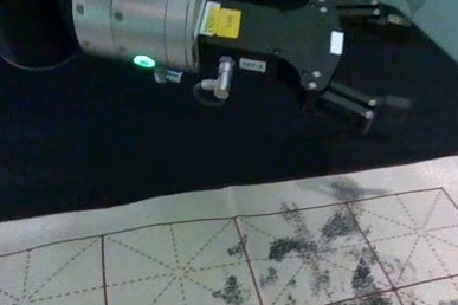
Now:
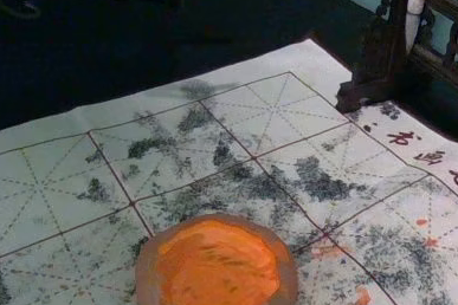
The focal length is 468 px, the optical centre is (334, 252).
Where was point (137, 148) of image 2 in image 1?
[279, 247]
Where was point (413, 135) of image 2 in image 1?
out of view
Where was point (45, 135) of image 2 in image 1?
[194, 211]
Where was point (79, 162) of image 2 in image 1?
[221, 252]
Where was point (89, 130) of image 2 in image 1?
[236, 215]
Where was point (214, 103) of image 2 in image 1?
[361, 210]
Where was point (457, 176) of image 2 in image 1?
out of view
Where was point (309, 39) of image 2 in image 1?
out of view
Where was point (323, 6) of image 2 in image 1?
out of view
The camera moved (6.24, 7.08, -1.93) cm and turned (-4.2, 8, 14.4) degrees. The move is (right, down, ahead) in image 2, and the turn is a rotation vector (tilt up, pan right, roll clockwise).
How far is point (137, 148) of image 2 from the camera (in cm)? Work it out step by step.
In image 1: (279, 247)
Lens distortion: small
Without the rotation = (279, 247) rotated by (4.2, -8, -14.4) degrees = (208, 235)
Parallax in y = 235 − 148 = 87 px
Pixels from centre = 235 − 252 = -17 px
Depth = (focal length × move down − pixels from centre × move ahead) ÷ parallax = (468 × 7.08 − (-17) × (-1.93)) ÷ 87 = (3313.44 − 32.81) ÷ 87 = 3280.63 ÷ 87 = 37.7 cm
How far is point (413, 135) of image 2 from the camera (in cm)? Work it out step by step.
In image 1: out of view, so can't triangulate
Depth by eye ≈ 39.9 cm
